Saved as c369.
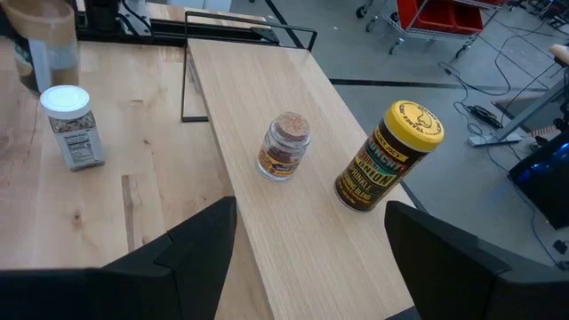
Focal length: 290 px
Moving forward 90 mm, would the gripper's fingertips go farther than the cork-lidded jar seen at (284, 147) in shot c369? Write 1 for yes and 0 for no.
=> 0
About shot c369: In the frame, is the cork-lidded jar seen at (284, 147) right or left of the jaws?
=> Left.
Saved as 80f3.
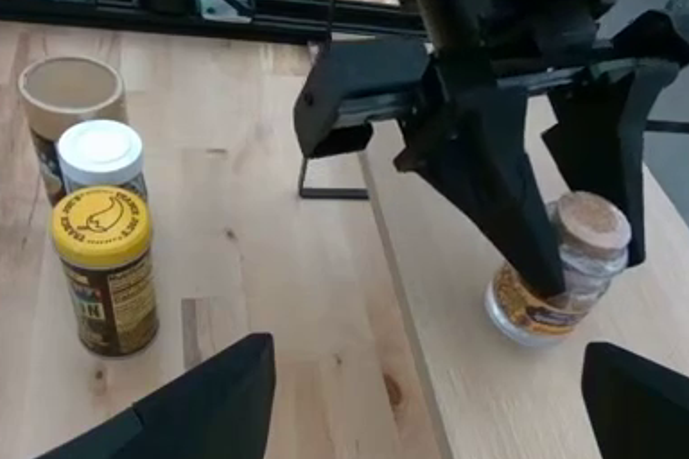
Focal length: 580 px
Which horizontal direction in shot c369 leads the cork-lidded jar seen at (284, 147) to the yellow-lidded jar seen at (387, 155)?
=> Right.
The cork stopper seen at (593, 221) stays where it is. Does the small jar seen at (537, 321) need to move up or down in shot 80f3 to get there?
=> Up.
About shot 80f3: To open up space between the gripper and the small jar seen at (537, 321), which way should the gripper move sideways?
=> Left.
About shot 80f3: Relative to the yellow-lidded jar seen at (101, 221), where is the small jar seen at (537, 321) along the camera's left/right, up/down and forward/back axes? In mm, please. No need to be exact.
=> Right: 207 mm, down: 46 mm and back: 60 mm.
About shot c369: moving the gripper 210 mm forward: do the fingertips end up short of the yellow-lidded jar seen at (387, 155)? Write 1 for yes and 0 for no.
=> 0
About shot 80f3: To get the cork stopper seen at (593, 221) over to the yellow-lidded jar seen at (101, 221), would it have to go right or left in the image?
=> Left.
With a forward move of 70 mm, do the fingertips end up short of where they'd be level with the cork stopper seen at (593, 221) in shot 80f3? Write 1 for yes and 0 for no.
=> 1
